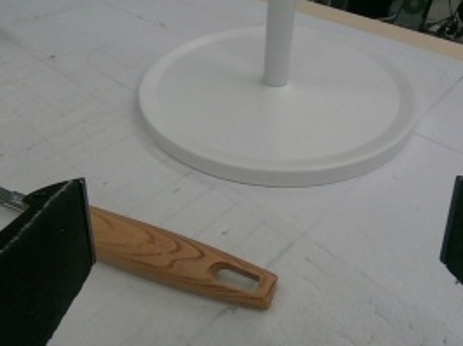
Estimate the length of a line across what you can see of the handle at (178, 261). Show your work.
True size ≈ 2.1 cm
Endpoints: (170, 285), (186, 239)
Size in pixels = √((186 - 170)² + (285 - 239)²) = 49 px
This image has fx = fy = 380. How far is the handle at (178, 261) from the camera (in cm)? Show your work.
Depth = focal length · true size / size in pixels = 380 · 2.1 / 49 = 16.3 cm
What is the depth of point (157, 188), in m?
0.222
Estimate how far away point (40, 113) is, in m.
0.282
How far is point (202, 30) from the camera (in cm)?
39.3
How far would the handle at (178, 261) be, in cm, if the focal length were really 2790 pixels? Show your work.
Depth = focal length · true size / size in pixels = 2790 · 2.1 / 49 = 119.6 cm
